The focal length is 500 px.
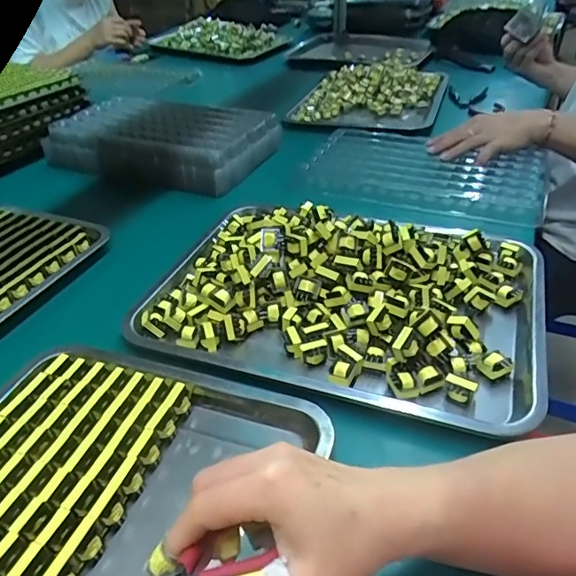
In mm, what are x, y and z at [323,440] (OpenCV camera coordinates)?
(27, 116, 379)

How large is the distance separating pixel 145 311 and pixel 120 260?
391 millimetres

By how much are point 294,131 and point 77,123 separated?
1.244ft

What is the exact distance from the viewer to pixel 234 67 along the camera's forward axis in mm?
1447

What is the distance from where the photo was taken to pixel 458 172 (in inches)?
28.32

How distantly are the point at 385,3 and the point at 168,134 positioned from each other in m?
1.205

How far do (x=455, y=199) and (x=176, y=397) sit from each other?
0.466 meters

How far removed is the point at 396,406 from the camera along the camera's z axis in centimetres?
39.8

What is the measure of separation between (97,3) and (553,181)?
1.397 meters

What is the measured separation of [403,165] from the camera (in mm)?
755

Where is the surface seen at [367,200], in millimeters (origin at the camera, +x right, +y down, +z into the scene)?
(114, -125, 714)

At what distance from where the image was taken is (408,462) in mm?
392

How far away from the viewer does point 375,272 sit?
1.663 ft

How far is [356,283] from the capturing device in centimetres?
47.9

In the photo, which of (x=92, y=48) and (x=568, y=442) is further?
(x=92, y=48)

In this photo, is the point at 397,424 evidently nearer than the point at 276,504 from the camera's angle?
No

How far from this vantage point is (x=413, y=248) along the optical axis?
1.679ft

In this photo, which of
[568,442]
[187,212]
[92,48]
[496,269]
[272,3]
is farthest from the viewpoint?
[272,3]

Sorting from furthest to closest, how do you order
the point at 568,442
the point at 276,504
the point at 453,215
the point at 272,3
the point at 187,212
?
the point at 272,3
the point at 187,212
the point at 453,215
the point at 568,442
the point at 276,504

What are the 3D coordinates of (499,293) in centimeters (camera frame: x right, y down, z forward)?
(21.6, 0.6, 50.9)

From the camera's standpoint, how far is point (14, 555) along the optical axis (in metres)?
0.320

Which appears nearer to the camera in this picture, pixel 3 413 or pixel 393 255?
pixel 3 413

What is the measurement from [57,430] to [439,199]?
540 millimetres
